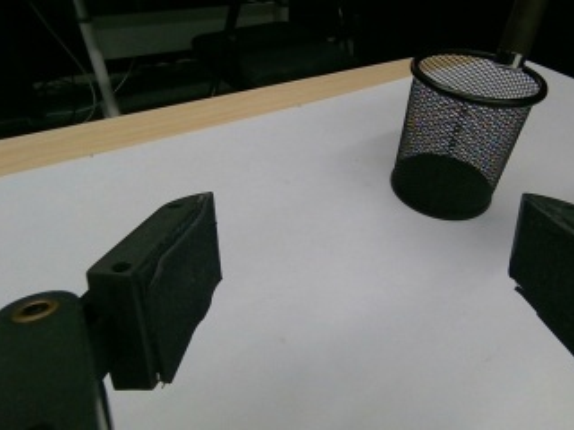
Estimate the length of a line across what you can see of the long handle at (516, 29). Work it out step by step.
Real span ≈ 1.8 cm
Endpoints: (507, 26), (535, 36)
Span in the image = √((535 - 507)² + (36 - 26)²) = 30 px
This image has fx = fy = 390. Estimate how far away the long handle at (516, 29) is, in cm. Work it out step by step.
Depth = focal length × real span / span in the image = 390 × 1.8 / 30 = 23.4 cm
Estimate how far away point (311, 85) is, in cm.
50.1
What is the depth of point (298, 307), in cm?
22.5
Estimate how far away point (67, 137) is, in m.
0.366
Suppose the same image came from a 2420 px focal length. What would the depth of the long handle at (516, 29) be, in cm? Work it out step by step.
Depth = focal length × real span / span in the image = 2420 × 1.8 / 30 = 145.2 cm
